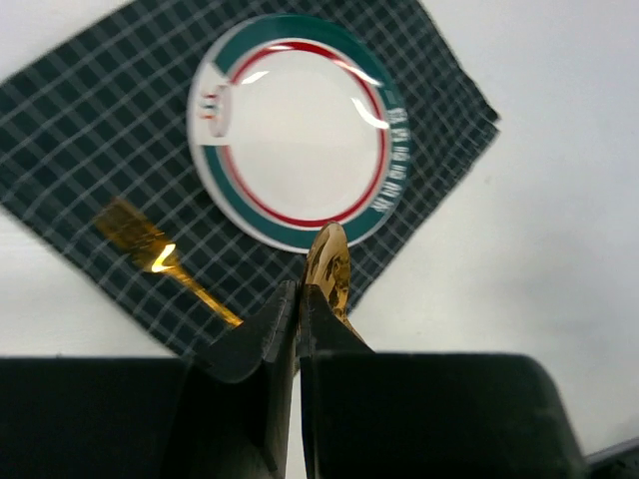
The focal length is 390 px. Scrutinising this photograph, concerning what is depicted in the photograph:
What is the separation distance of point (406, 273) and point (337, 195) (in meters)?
0.11

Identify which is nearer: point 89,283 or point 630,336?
point 89,283

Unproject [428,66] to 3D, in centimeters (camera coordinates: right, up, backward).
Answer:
(11.7, 18.5, -39.9)

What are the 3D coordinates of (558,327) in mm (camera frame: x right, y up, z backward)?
(311, -105, -494)

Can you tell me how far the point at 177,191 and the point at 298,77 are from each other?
0.469 ft

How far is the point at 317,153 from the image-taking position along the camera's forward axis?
0.34 meters

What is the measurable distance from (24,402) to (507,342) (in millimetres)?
502

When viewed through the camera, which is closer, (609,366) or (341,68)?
(341,68)

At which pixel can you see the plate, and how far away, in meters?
(300, 130), 0.337 meters

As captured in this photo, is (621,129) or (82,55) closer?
(82,55)

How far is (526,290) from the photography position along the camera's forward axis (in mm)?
468

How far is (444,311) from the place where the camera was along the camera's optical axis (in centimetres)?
41.4

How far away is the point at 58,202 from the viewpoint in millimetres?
263

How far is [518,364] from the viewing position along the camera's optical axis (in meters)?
0.03

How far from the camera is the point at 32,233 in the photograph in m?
0.26

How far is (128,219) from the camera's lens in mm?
281

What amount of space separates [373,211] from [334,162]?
57 mm

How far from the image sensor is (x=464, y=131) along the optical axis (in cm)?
42.3

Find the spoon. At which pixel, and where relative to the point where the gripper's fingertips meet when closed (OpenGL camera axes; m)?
(327,266), offset (0.010, 0.009, -0.001)
